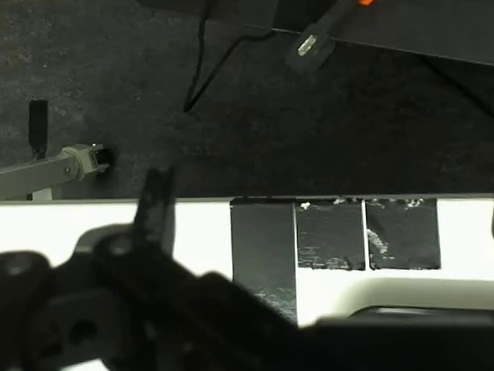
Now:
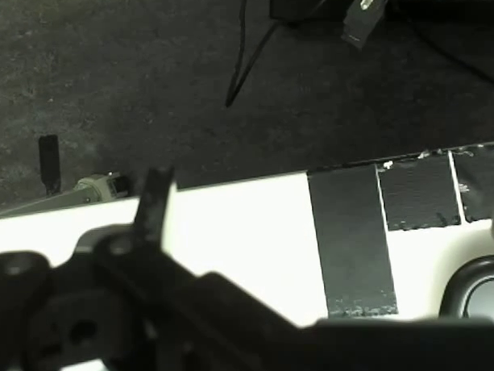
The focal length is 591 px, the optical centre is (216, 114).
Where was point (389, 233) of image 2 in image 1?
[299, 270]
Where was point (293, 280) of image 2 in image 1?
hidden
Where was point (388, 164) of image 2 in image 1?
[305, 204]
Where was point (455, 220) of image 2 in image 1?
[360, 265]
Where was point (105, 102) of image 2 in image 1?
[97, 74]
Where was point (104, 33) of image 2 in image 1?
[102, 6]
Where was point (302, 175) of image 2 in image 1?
[226, 204]
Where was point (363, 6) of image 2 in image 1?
[301, 52]
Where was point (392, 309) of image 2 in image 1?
hidden
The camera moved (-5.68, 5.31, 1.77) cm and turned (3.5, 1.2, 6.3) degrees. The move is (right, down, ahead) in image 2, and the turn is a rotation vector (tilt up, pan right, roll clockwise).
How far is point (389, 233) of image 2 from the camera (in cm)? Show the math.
Same point in image 1: (299, 270)
Lens distortion: small
Without the rotation = (299, 270) rotated by (-3.5, -1.2, -6.3) degrees = (307, 299)
Parallax in x = 307 − 389 = -82 px
Pixels from centre = 307 − 216 = 91 px
Depth = (focal length × move right − pixels from centre × move ahead) / parallax = (591 × (-5.68) − 91 × 1.77) / (-82) = (-3356.88 − 161.07) / (-82) = -3517.95 / (-82) = 42.9 cm
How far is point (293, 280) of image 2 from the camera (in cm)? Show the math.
Same point in image 1: hidden, so can't triangulate
Estimated depth ≈ 44.5 cm
